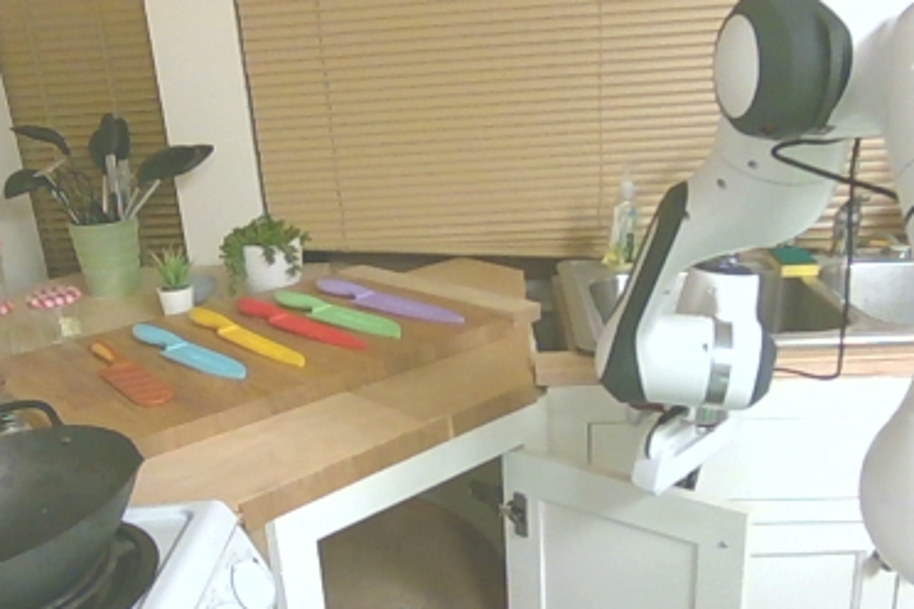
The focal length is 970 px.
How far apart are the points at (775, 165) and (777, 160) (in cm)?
0.5
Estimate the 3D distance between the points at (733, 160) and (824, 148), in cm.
6.9
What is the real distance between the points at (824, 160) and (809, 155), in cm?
1.8
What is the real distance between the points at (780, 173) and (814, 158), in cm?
2.8
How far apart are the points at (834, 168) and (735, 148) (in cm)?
8.4
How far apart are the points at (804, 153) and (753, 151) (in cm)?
3.9
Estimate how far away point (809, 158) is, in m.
0.77
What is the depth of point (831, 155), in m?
0.78
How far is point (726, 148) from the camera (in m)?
0.80
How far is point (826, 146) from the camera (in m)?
0.77
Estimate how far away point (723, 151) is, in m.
0.80
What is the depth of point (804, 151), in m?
0.77
